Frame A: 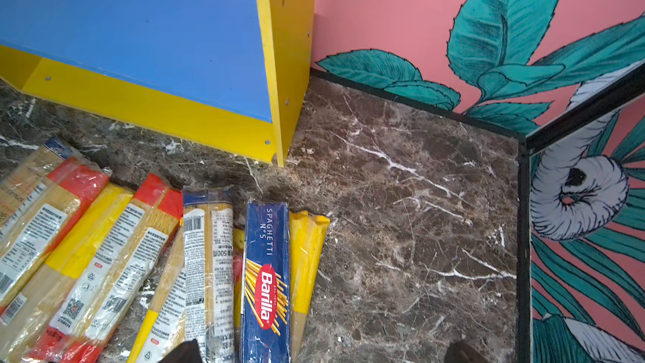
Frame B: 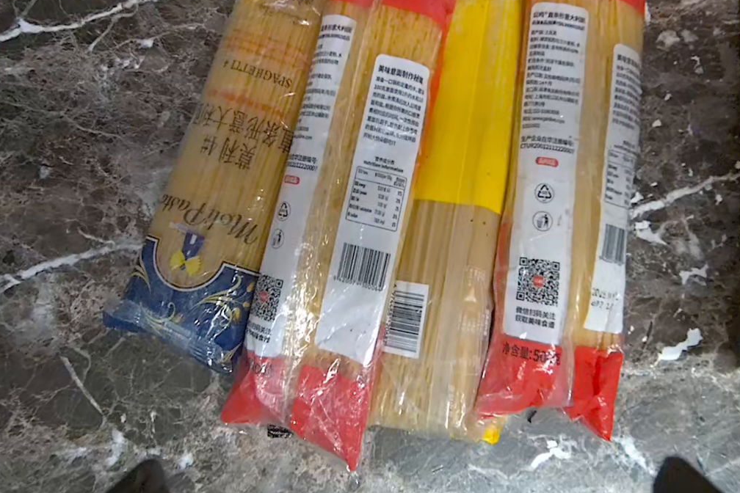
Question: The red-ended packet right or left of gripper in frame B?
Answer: Right.

